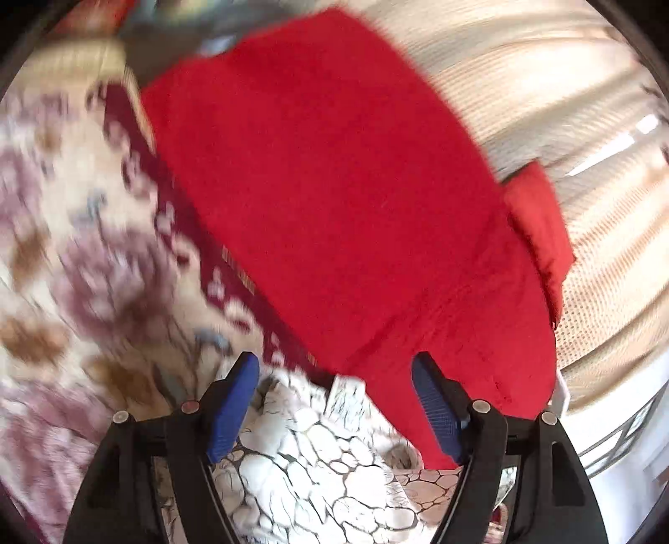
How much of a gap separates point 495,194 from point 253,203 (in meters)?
0.547

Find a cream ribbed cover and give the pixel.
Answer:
[564,105]

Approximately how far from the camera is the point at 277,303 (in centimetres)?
37.7

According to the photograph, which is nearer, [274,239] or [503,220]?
[274,239]

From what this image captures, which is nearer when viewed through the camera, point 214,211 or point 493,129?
point 214,211

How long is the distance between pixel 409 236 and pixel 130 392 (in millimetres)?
480

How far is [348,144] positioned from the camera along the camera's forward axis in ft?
1.395

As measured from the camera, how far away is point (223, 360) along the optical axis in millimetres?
246

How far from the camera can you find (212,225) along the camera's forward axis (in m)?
0.340

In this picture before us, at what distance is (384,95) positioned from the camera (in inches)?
16.92

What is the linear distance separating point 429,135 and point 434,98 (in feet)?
0.413

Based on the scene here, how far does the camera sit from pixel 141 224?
23.7 centimetres

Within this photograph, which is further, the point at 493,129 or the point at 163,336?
the point at 493,129

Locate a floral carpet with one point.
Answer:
[84,251]

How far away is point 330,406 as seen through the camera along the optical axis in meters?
0.292

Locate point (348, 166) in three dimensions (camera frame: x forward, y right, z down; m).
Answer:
(0.428, 0.027, -0.220)

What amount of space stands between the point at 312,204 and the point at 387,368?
0.329m

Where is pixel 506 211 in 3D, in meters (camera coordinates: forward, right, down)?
(0.515, 0.433, -0.189)

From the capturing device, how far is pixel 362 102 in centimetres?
42.2
